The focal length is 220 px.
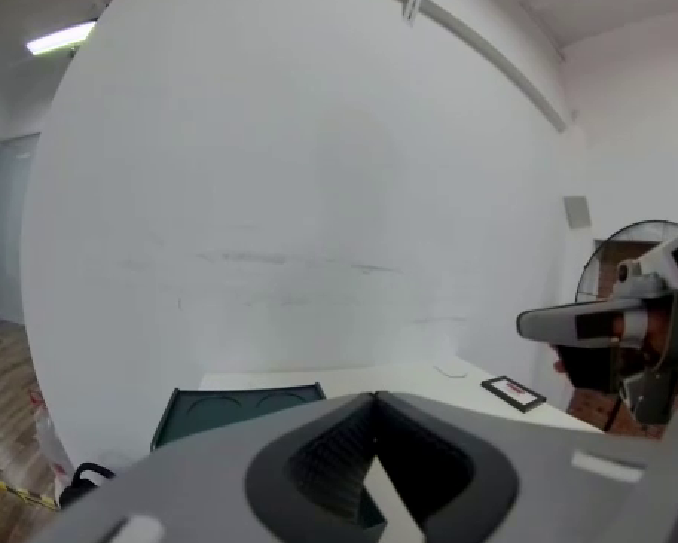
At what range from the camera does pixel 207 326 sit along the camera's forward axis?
0.47 m

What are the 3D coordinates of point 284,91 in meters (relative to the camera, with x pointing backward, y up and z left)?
(-0.474, 0.443, 0.143)

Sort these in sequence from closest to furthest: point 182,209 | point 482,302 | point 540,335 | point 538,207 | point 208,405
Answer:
point 540,335 → point 208,405 → point 182,209 → point 482,302 → point 538,207

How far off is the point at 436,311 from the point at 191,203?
2.379ft

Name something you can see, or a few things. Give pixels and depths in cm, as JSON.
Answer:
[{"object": "box", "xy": [237, 412], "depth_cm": 27.8}]

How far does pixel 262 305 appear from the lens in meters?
0.51

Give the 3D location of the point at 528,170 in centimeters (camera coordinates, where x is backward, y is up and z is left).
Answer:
(-80.2, 50.4, -88.0)

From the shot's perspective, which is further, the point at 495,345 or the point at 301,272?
the point at 495,345

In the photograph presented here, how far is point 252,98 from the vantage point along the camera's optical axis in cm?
45.4

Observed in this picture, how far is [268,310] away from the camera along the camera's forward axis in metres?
0.51

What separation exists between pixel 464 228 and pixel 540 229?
0.61 meters

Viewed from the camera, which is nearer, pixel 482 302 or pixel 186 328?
pixel 186 328

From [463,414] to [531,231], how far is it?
1173 millimetres

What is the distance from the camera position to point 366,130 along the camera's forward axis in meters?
0.55

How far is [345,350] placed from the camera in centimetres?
57.6

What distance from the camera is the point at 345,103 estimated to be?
0.52 m

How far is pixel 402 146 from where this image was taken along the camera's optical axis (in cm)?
58.3

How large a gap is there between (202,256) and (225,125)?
298 millimetres
